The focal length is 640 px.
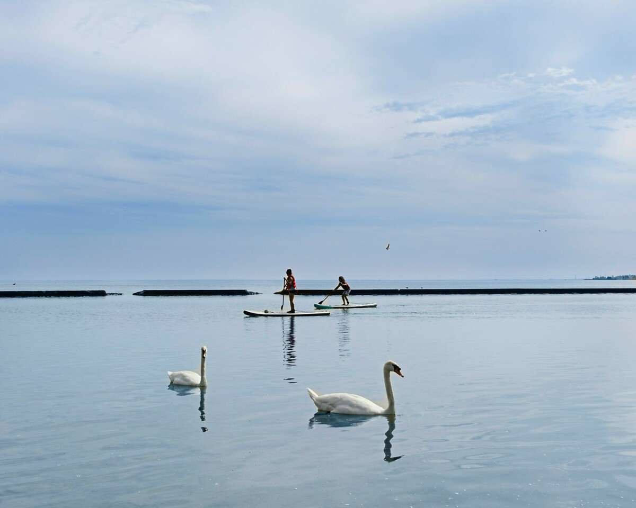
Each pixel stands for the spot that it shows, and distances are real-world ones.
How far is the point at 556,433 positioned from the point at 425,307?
5389cm

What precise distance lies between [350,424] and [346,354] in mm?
11647

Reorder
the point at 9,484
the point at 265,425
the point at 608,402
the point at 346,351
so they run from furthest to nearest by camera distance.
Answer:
the point at 346,351
the point at 608,402
the point at 265,425
the point at 9,484

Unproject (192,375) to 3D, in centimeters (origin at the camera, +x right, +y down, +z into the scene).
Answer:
(-352, 341, 1795)

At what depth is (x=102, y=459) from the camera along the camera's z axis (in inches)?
423

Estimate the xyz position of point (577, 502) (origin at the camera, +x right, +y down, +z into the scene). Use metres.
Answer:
(3.54, 3.39, 8.74)

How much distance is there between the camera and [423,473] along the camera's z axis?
998 centimetres

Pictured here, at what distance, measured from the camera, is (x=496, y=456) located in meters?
10.9

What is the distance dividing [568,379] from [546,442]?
811cm

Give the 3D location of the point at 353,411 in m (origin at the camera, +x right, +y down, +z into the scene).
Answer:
(0.79, 3.46, 14.07)

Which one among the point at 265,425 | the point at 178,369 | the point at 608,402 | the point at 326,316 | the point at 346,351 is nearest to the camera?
the point at 265,425

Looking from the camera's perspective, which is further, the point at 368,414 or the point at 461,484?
the point at 368,414

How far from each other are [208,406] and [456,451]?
6.56 metres

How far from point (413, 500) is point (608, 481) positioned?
3122 millimetres

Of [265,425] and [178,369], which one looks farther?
[178,369]

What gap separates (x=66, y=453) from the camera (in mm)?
11141

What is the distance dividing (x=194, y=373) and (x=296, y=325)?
74.5ft

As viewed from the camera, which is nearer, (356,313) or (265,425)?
(265,425)

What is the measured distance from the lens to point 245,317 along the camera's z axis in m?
49.8

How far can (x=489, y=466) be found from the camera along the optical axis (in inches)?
405

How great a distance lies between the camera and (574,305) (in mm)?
70812

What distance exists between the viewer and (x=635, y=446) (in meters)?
11.5

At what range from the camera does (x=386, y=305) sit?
70812 millimetres
